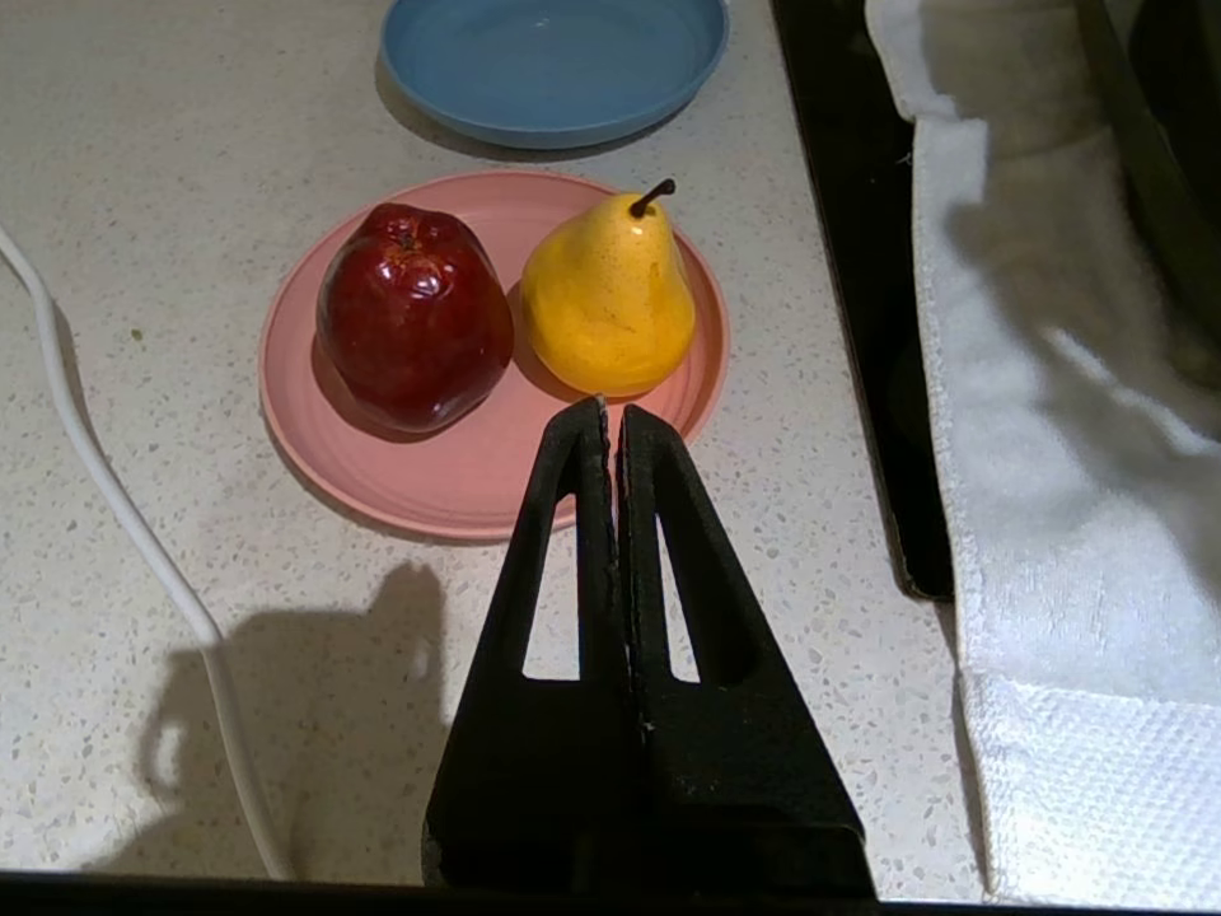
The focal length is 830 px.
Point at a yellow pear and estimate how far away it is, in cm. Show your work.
Location: (607, 307)
Edges: (523, 310), (689, 282)
Span in the image = sqrt((689 - 523)**2 + (310 - 282)**2) = 168 px
Actual span ~ 6.4 cm
Depth = focal length * actual span / span in the image = 830 * 6.4 / 168 = 31.6 cm
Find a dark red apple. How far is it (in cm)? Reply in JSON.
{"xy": [410, 318], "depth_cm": 28.0}
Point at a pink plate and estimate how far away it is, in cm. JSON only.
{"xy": [467, 472], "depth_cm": 32.7}
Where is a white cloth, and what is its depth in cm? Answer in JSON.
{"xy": [1080, 509], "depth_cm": 30.3}
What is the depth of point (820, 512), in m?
0.321
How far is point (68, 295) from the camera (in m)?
0.395
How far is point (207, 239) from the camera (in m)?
0.413
